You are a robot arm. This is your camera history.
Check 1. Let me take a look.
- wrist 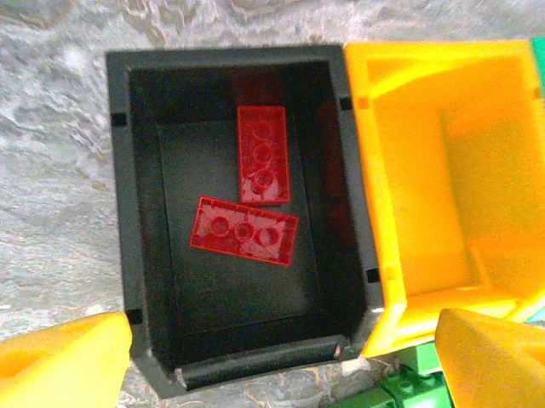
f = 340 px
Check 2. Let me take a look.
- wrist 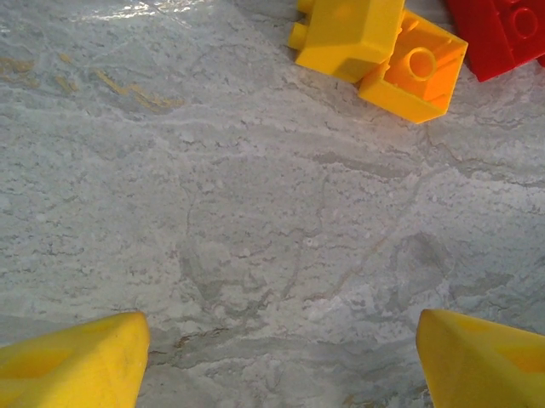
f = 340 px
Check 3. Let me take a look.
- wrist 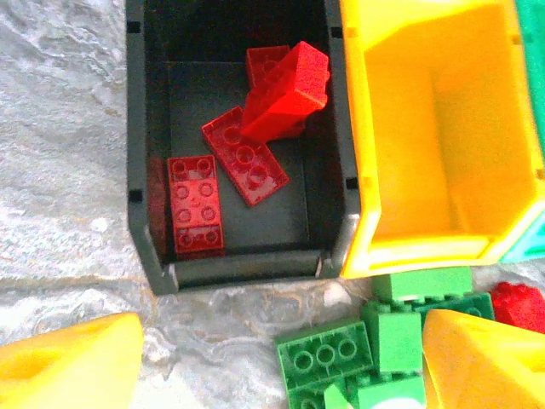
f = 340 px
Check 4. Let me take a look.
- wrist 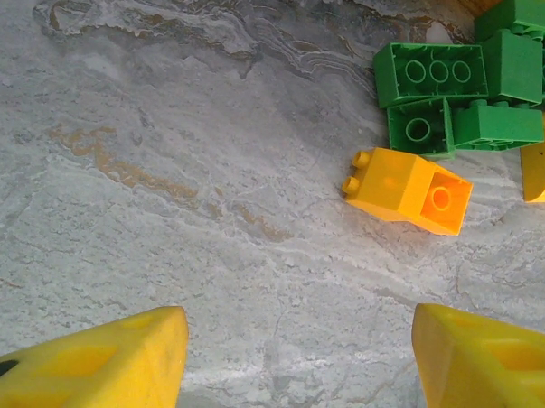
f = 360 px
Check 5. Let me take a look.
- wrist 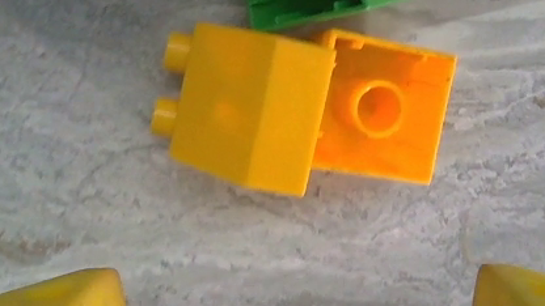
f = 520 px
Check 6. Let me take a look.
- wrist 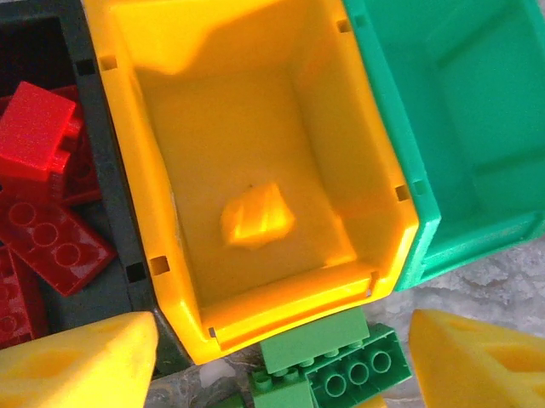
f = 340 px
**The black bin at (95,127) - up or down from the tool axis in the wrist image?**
Move the hand up.

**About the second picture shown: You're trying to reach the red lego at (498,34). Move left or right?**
Right!

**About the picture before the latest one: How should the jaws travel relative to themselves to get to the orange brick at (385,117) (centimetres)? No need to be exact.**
2 cm right, 2 cm up and 4 cm forward to reach the orange brick at (385,117).

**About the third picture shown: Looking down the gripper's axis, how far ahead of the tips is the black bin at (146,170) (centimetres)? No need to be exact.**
Estimated 9 cm.

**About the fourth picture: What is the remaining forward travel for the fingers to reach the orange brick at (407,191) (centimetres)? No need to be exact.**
9 cm.

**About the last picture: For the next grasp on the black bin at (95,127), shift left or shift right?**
Going by the photo, left.

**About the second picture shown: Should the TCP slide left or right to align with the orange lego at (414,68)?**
Right, that's it.

